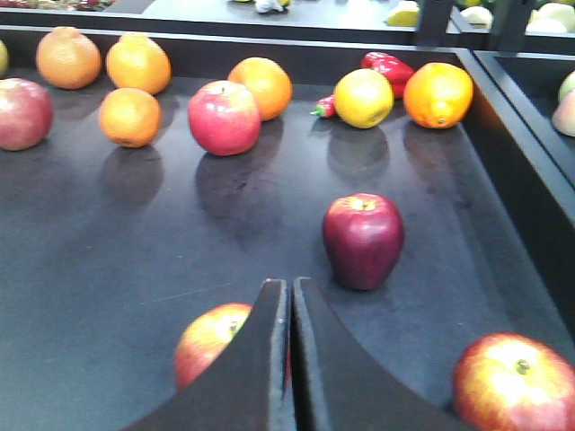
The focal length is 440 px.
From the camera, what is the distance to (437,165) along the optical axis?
60.3cm

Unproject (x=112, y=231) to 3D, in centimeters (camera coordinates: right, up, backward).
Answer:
(-18.8, -3.3, -48.0)

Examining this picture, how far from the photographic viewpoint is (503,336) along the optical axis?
0.299 m

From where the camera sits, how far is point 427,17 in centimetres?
76.5

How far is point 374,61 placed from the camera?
739 millimetres

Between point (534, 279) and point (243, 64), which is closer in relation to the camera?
point (534, 279)

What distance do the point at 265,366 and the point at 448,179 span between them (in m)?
0.549

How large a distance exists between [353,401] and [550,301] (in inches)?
17.00

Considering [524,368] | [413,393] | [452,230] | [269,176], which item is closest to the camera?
[413,393]

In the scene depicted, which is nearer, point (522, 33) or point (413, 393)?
point (413, 393)

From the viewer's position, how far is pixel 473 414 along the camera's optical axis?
27.7cm

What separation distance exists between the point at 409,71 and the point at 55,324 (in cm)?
63.2

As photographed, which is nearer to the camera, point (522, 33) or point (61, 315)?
point (61, 315)

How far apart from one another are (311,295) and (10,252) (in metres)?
0.449

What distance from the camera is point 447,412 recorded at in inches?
13.06

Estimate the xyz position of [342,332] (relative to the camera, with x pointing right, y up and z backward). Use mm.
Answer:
(11, -26, -88)

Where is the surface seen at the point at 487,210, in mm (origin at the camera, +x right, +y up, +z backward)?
(237, -12, -527)

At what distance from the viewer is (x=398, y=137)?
2.171 ft

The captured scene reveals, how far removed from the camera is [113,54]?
2.327 feet

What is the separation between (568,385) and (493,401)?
0.045 meters

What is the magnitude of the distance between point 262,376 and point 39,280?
420 millimetres

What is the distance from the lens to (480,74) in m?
0.685

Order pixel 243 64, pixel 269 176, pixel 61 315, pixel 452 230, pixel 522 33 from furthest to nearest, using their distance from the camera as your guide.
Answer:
pixel 522 33 → pixel 243 64 → pixel 269 176 → pixel 452 230 → pixel 61 315
